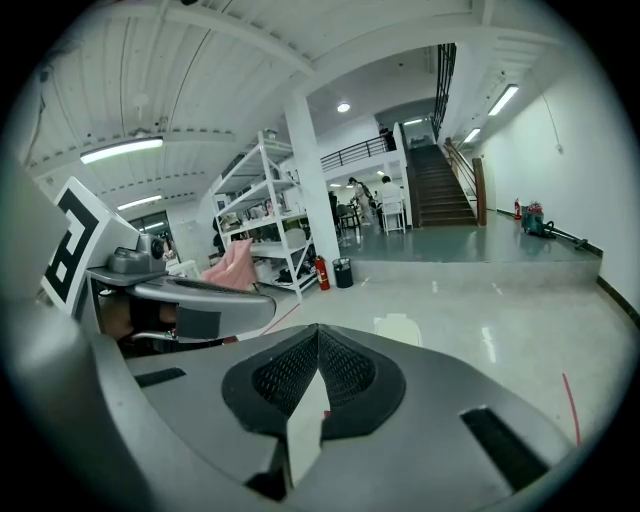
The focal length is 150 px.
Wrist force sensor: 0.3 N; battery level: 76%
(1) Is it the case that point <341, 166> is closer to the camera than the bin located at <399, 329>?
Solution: No
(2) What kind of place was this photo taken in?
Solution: It was taken in a spacious indoor workspace with a pale, shiny floor.
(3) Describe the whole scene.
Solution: A grey gripper with black textured pads fills the foreground of a wide, round-edged view. Behind it are white shelves, a pink chair and a red fire extinguisher beside a dark bin. Farther back, a raised green floor leads to a staircase, with a few people near it.
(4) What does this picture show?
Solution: It is a fisheye view from a gripper in a large white indoor space, with shelving, a pink chair and stairs in the background.
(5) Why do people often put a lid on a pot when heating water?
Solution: A lid keeps heat in, so the water boils faster.
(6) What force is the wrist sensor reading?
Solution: 0.3 N
